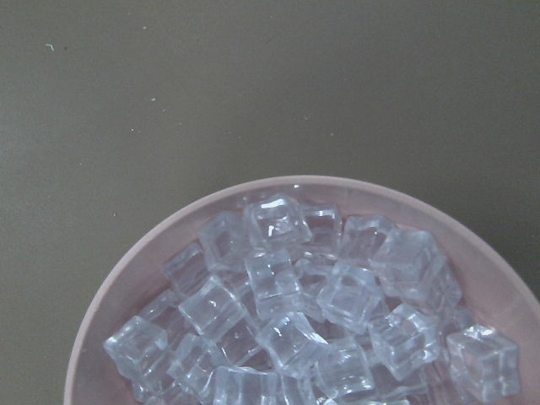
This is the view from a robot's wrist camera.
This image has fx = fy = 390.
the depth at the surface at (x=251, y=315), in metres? About 0.190 metres.
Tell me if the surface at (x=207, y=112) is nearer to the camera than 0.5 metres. Yes.
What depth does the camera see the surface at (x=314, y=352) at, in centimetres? About 18.4 centimetres.
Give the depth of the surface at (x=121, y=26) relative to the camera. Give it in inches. About 10.5 inches.
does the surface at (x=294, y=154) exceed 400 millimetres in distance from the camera No.
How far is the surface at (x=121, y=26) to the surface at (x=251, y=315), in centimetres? About 21.2 centimetres.
